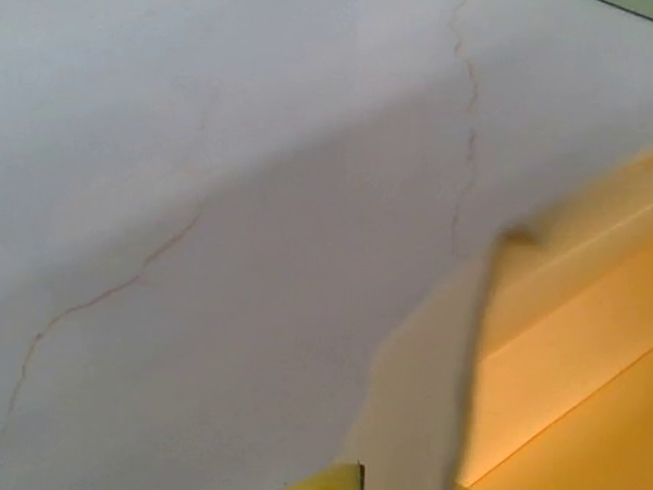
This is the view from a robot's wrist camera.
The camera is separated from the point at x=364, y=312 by 21 cm.
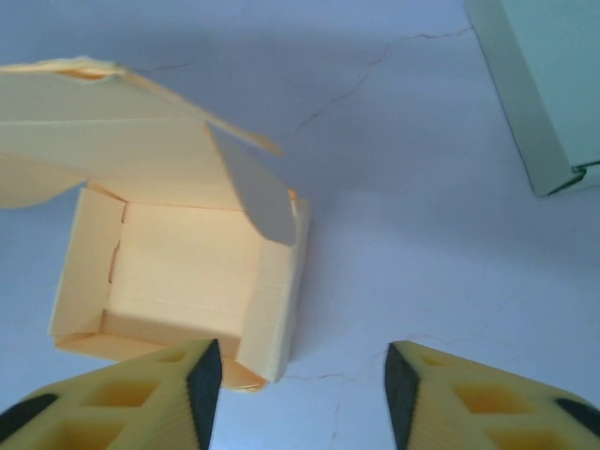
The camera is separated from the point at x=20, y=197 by 24 cm.
